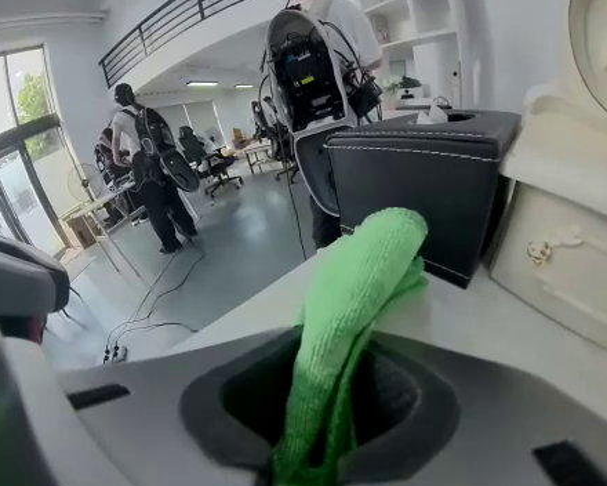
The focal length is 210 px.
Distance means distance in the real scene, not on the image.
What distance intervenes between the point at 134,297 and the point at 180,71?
4096 mm

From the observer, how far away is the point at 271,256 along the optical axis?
1.508 meters

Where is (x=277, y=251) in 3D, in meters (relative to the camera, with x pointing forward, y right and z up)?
(1.529, -0.188, -0.067)

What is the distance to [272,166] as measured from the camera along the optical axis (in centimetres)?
353.7

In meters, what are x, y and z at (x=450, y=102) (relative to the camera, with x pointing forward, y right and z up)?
(1.062, 1.025, 0.976)

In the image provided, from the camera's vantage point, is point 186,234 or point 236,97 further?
point 236,97

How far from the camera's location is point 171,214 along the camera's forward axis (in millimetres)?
1901

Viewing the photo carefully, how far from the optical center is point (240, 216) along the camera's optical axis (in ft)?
7.256

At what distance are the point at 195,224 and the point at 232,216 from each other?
0.487 m

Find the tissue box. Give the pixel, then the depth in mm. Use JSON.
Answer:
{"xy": [413, 187], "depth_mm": 114}

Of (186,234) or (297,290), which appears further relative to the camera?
(186,234)

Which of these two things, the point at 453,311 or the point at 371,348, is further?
the point at 453,311

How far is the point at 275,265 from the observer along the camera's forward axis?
1413mm

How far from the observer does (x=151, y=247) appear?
2.111 meters

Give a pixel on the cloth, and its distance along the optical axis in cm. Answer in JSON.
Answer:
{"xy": [349, 305], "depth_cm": 7.2}

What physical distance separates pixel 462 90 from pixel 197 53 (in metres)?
3.917

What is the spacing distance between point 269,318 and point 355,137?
5.62 inches

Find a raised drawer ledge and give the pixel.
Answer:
(599, 250)

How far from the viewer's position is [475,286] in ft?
0.377

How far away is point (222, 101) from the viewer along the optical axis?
13.283 ft
